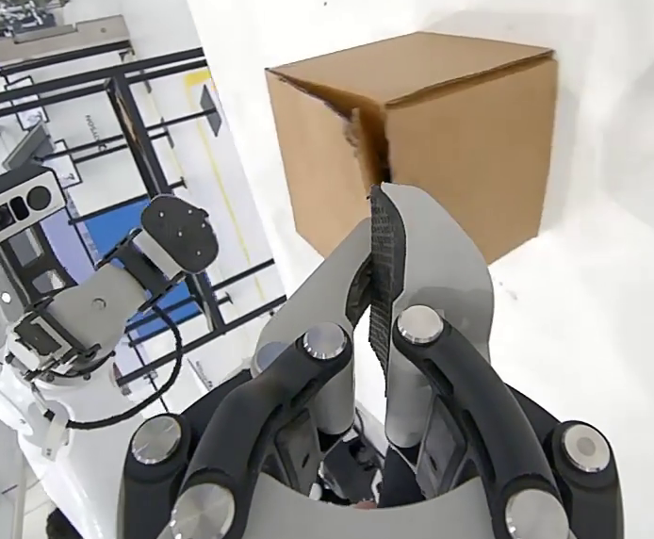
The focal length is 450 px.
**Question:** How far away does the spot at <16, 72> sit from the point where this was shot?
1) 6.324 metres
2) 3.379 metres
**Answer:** 2

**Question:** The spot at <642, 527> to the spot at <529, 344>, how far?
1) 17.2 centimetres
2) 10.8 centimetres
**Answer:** 2

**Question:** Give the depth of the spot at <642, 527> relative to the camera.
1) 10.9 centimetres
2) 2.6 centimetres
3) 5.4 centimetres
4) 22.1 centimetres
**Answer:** 4

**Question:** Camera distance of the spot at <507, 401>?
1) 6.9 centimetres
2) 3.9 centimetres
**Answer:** 1

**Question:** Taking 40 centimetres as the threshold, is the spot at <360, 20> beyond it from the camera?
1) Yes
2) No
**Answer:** 2

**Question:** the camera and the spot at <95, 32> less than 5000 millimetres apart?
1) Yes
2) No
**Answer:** 1

